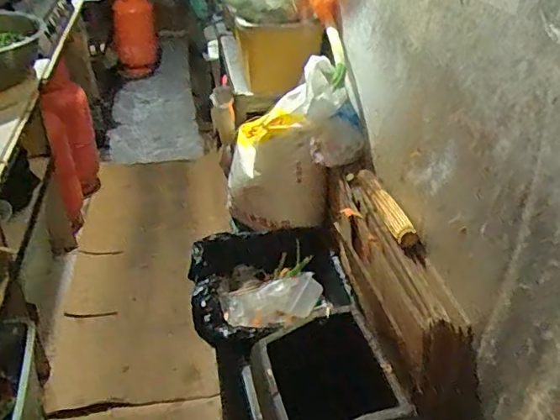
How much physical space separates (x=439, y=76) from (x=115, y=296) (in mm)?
1542

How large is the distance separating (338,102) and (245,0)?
1.647 ft

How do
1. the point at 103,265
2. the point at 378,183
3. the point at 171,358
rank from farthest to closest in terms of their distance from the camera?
the point at 103,265
the point at 171,358
the point at 378,183

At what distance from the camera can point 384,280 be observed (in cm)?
118.0

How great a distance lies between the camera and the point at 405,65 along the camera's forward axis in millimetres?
1183

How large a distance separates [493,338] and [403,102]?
1.835ft

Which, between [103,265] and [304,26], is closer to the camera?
[304,26]

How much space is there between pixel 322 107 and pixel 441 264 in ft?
1.946

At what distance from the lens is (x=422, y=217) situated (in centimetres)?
114.0

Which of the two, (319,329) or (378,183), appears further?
(378,183)

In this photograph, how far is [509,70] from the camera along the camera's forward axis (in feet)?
2.622

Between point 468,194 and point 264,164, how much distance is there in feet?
2.466

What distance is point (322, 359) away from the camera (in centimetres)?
115.0

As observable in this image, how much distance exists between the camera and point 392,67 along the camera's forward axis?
4.061 feet

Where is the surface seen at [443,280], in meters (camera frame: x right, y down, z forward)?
(0.322, 0.138, 1.069)

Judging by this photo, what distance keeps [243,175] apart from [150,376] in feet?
2.294

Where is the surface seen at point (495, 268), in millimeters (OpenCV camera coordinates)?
(355, 96, 892)

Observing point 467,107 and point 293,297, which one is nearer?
point 467,107

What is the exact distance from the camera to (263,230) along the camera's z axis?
64.23 inches

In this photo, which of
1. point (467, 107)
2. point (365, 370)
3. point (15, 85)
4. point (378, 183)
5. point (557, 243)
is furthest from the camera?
point (15, 85)

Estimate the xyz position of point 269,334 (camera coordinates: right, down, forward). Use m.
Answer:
(-0.023, 0.275, 1.196)

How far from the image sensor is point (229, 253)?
1.548m

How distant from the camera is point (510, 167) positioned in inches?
31.98
